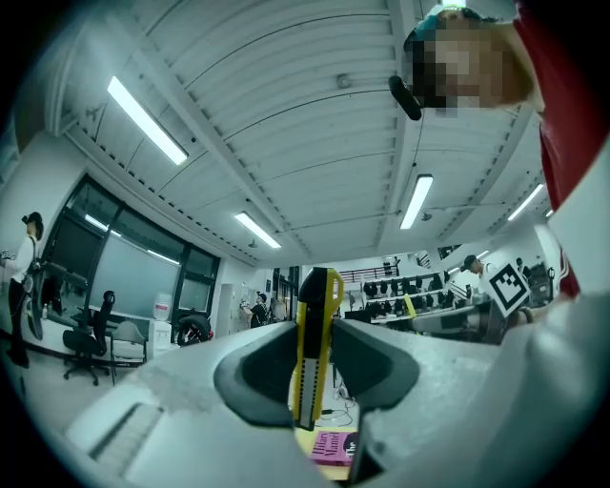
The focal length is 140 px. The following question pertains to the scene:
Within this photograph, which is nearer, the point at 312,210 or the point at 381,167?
the point at 381,167

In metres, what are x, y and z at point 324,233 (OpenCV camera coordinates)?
(0.336, -0.299, 3.110)

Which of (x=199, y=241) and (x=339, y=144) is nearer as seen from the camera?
(x=339, y=144)

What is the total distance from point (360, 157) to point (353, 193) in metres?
0.609

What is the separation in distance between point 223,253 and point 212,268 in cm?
52.5

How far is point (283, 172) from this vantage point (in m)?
1.723

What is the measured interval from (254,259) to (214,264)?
126.8 cm

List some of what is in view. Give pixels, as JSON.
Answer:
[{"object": "yellow-and-black utility knife", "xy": [315, 348]}]

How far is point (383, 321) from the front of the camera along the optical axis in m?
2.517

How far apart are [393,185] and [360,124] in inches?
36.59

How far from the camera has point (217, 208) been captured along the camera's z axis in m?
2.255

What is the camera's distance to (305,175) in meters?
1.769

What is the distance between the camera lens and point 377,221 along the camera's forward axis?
268.3 cm

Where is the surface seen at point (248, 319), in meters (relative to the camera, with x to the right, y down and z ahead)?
(-1.477, 1.754, 3.135)

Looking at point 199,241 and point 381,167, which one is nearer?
point 381,167

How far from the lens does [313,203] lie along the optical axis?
2.251m

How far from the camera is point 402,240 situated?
3.315m

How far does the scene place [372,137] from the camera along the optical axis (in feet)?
4.146
